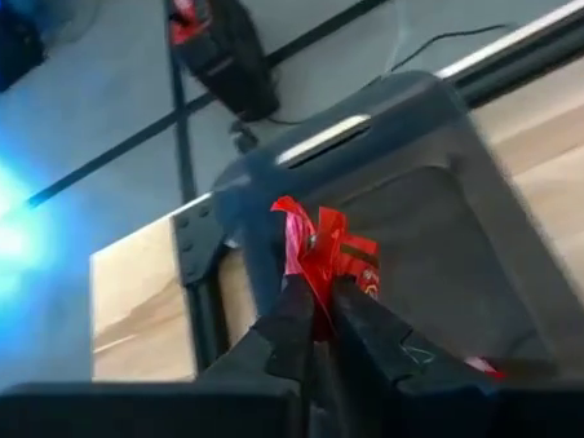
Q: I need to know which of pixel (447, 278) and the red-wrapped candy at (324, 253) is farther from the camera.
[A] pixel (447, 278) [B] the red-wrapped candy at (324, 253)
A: [A] pixel (447, 278)
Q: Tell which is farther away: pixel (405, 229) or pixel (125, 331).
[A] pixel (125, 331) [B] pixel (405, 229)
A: [A] pixel (125, 331)
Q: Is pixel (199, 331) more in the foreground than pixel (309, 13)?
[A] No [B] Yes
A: [B] Yes
